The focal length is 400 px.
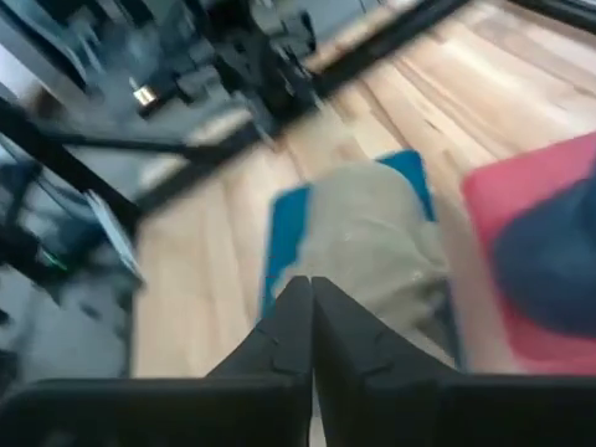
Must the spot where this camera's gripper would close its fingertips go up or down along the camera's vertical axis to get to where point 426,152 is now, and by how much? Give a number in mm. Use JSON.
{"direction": "up", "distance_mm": 110}

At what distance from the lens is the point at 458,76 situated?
1.890 feet

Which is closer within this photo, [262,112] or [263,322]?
[263,322]

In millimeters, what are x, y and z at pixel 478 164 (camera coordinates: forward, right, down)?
(474, 206, -67)

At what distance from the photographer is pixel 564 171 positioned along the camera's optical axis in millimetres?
367

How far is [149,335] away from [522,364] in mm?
469

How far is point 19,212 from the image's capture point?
2.636ft

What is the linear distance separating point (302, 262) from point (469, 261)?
0.576 feet

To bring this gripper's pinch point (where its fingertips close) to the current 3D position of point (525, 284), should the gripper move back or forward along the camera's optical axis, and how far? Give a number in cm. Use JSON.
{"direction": "forward", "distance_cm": 23.5}

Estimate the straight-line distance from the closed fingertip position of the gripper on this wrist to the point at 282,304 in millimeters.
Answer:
25

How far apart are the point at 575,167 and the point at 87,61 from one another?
4.691m

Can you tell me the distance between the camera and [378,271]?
12.74 inches

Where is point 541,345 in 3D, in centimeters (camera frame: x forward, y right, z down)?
(33.6, 19.7, 9.9)

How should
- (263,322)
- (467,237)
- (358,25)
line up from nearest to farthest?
(263,322)
(467,237)
(358,25)

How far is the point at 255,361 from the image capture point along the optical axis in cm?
6.1

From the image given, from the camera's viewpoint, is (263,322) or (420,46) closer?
(263,322)

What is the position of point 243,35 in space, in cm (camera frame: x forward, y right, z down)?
(47.1, -6.4, -22.1)

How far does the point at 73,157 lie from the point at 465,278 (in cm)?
62.7

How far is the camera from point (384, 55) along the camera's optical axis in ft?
2.269

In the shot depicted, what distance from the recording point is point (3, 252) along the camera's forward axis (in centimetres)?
73.6

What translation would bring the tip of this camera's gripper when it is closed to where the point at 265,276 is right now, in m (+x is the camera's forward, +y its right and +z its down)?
(0.338, -0.041, 0.039)

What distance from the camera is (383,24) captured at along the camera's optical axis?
0.729m

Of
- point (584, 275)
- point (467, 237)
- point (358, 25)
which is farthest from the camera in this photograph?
point (358, 25)

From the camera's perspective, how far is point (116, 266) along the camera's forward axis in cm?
74.2

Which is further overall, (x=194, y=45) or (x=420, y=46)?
(x=420, y=46)

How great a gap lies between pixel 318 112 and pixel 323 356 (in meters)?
0.648

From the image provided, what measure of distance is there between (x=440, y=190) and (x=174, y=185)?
50.2 centimetres
